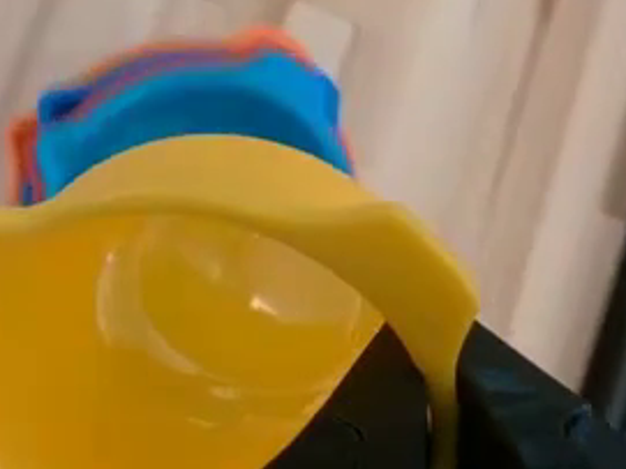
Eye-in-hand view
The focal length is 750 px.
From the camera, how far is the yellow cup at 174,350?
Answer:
~130 mm
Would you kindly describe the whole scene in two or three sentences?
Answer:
A glossy yellow container with a wavy rim fills much of the foreground, with dark gripper parts visible at the lower right. Behind it are blue and orange-red containers, slightly out of focus. The background is a pale surface with a wood-like grain.
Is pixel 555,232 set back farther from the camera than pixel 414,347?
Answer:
yep
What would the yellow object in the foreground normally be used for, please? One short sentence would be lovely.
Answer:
It is normally used for holding food or drink.
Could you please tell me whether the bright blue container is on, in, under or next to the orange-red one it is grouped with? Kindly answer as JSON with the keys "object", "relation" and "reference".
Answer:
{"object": "bright blue container", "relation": "in", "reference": "orange-red container"}
